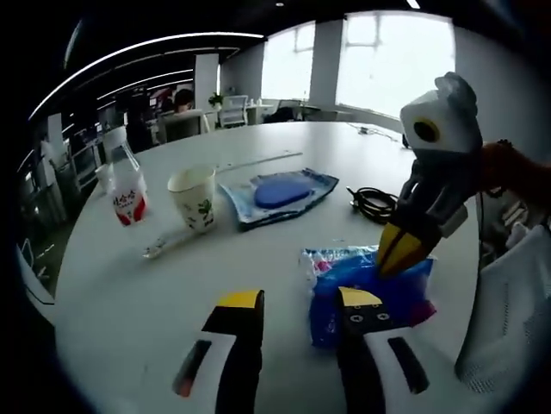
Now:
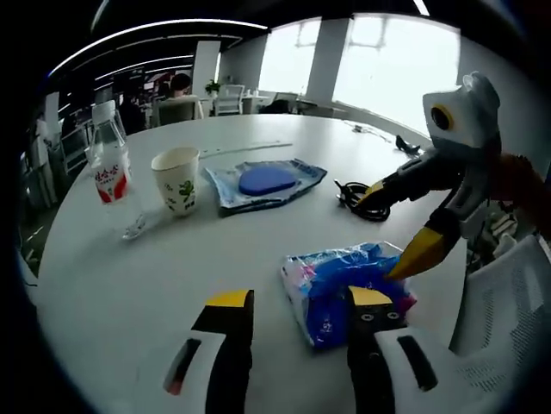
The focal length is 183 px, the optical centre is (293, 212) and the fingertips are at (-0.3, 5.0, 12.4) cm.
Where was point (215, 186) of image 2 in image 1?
[232, 202]
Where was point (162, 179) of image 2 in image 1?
[180, 200]
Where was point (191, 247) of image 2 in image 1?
[214, 262]
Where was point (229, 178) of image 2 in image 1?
[244, 192]
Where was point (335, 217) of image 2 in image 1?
[349, 224]
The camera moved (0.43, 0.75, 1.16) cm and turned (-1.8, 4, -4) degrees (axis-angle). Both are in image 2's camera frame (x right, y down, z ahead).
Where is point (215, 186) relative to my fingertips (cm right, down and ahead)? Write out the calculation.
In image 1: (232, 202)
Lens distortion: small
Without the rotation = (232, 202) rotated by (1.8, -4, 4) degrees = (218, 191)
Parallax in y = 191 - 186 = 5 px, too small to triangulate
Estimated depth ≈ 25.3 cm
Right of the camera ≈ -11.6 cm
Down from the camera ≈ -3.8 cm
From the fingertips = (right, down, depth) - fingertips = (-11.6, -3.8, 25.3) - (-0.3, 5.0, 12.4) = (-11.3, -8.8, 12.9) cm
Between the fingers? no
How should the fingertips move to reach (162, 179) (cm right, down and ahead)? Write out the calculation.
In image 1: (180, 200)
Lens distortion: too large to triangulate
Estimated depth ≈ 17.3 cm
Right of the camera ≈ -15.6 cm
Down from the camera ≈ -3.9 cm
From the fingertips = (right, down, depth) - fingertips = (-15.6, -3.9, 17.3) - (-0.3, 5.0, 12.4) = (-15.3, -8.9, 4.9) cm
Between the fingers? no
